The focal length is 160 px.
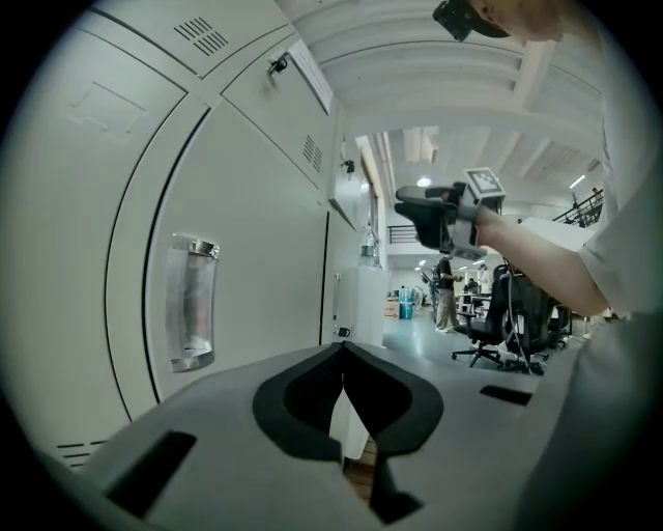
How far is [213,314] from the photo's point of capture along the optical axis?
125mm

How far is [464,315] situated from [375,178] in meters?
5.07

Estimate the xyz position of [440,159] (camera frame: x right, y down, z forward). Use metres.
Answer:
(3.422, -3.472, 3.965)

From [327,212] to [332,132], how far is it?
26.5 centimetres

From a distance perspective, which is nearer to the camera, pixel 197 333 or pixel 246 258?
pixel 197 333

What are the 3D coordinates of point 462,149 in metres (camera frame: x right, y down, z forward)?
(3.885, -3.551, 3.350)

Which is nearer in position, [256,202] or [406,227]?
[256,202]

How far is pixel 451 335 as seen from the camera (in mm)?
2369

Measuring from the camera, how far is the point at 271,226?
200mm

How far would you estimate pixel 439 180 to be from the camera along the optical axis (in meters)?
4.83

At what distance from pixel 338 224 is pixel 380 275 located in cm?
46.1

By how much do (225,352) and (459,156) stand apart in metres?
6.45

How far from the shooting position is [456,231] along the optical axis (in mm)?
209

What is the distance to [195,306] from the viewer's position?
0.11 metres

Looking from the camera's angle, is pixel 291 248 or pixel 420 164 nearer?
pixel 291 248

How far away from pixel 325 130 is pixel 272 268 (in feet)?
1.31

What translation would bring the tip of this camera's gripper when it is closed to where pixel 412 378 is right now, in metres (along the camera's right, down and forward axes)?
(0.025, -0.005, -0.055)

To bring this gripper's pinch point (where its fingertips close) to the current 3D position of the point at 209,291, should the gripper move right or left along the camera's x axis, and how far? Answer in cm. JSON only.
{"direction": "left", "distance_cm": 12.6}

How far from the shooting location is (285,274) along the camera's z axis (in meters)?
0.23

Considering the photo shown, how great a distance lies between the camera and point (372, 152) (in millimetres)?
3904

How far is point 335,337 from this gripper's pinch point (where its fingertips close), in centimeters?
26.9

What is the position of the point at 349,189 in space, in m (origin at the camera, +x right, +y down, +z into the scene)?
(0.046, -0.256, 0.495)

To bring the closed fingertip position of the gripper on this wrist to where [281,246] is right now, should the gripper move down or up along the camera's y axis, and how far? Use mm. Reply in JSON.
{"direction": "up", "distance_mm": 81}

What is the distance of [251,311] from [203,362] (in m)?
0.07

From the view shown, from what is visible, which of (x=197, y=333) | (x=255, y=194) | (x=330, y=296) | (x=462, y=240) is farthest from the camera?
(x=330, y=296)

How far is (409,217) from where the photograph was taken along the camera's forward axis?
27.3 centimetres

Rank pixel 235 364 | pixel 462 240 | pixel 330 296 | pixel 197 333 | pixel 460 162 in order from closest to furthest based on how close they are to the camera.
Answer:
1. pixel 197 333
2. pixel 235 364
3. pixel 462 240
4. pixel 330 296
5. pixel 460 162
